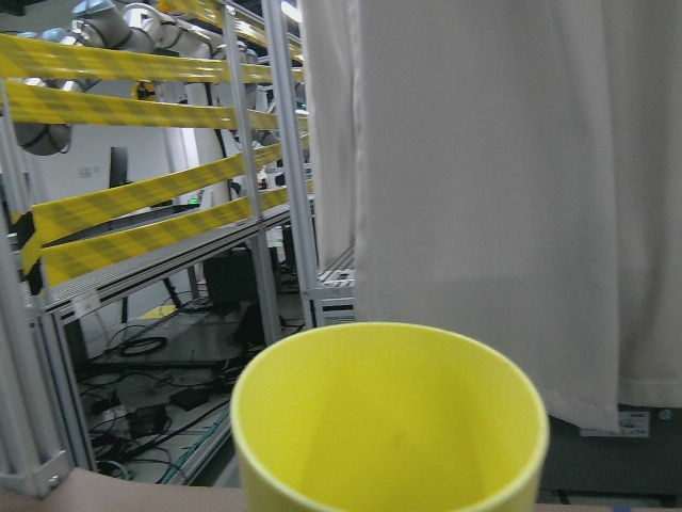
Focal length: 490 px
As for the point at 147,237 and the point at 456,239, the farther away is the point at 147,237.
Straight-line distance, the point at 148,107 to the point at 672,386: 59.7 in.
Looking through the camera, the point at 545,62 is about 29.6 in away.
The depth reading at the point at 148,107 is 60.5 in.
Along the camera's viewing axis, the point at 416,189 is 33.6 in out.
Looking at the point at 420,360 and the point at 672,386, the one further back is the point at 672,386.
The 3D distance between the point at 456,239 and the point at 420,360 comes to 28.8 in.
